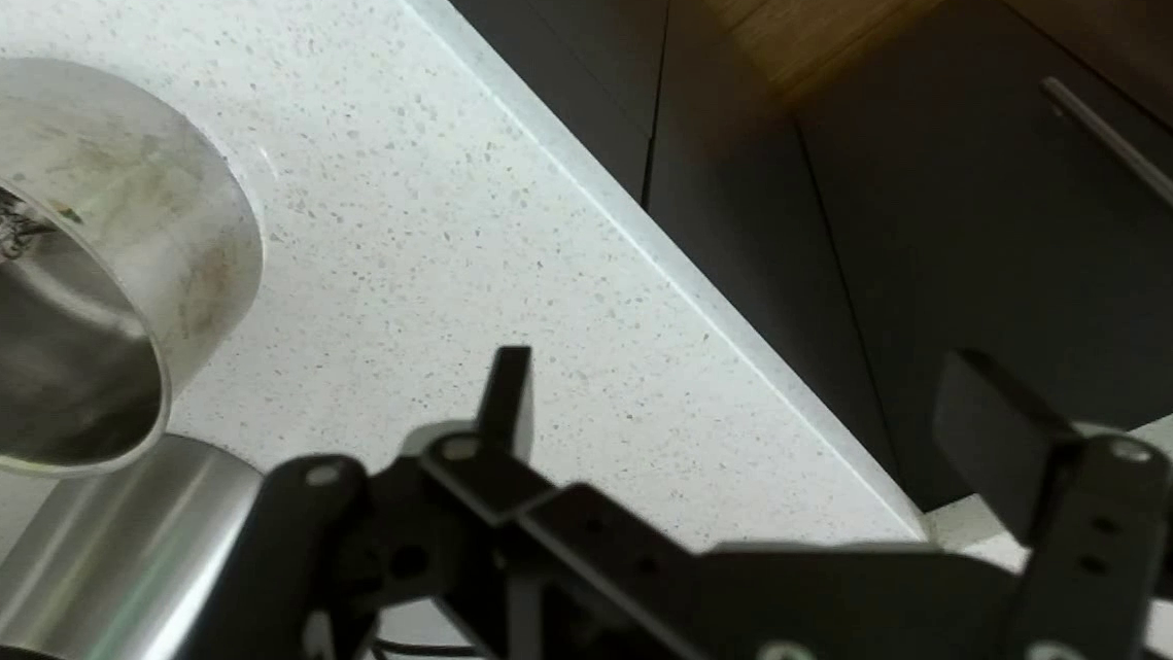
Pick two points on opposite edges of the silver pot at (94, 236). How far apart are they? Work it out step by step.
Physical size ≈ 17.0 cm
Edge pixels: (94, 70), (94, 473)
Size in the image = 473 - 70 = 403 px
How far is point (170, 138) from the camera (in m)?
0.323
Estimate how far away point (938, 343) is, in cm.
61.7
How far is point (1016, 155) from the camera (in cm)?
71.2
